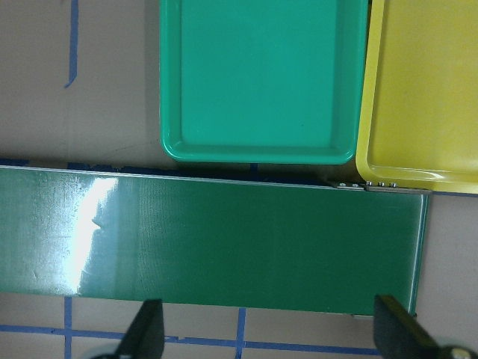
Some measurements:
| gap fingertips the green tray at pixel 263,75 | 35.0 centimeters |
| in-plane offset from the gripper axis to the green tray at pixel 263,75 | 1.7 centimeters to the right, 16.0 centimeters up |
